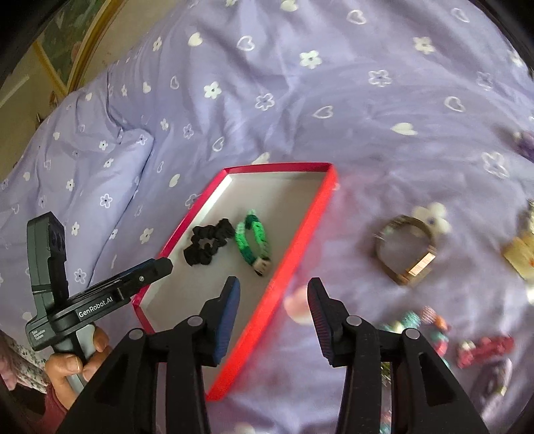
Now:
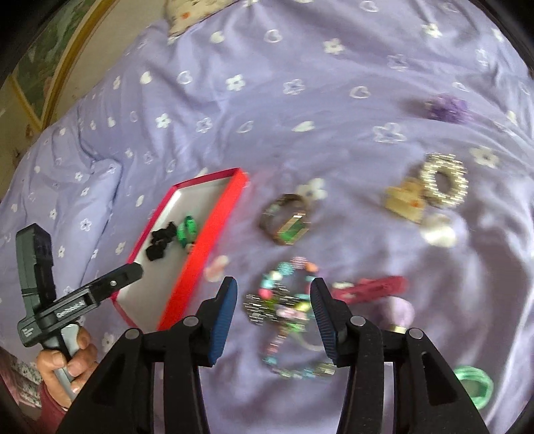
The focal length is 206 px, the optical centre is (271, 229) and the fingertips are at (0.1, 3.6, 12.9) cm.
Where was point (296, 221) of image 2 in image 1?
[431, 260]
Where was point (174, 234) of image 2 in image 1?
[226, 236]
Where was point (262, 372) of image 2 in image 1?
out of view
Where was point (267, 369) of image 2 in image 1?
out of view
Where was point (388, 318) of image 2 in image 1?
[499, 381]
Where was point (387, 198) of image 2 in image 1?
[509, 249]
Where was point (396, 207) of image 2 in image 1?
[512, 259]
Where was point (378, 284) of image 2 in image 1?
[494, 345]
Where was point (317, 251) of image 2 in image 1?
[444, 302]
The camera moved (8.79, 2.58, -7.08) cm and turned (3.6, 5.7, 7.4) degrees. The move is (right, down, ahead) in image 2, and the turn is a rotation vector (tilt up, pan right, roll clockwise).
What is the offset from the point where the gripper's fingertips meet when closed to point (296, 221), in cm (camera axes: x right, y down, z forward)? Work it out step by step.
In image 1: (431, 260)
Lens distortion: too large to triangulate
Estimated depth: about 21.0 cm
Right of the camera = (x - centre x) * depth / focal length = (296 - 271) * 21.0 / 206 = 2.5 cm
Down from the camera = (y - centre y) * depth / focal length = (221 - 229) * 21.0 / 206 = -0.8 cm
From the fingertips = (right, down, depth) - fingertips = (2.5, -0.8, 21.0) - (0.1, 3.6, 12.9) = (2.4, -4.4, 8.1) cm
Is that point where the fingertips would close? no
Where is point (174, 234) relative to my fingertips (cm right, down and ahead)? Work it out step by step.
In image 1: (226, 236)
Lens distortion: too large to triangulate
Estimated depth: about 32.0 cm
Right of the camera: about -16.4 cm
Down from the camera: about 0.9 cm
From the fingertips = (right, down, depth) - fingertips = (-16.4, 0.9, 32.0) - (0.1, 3.6, 12.9) = (-16.5, -2.7, 19.1) cm
Is that point where the fingertips would close? no
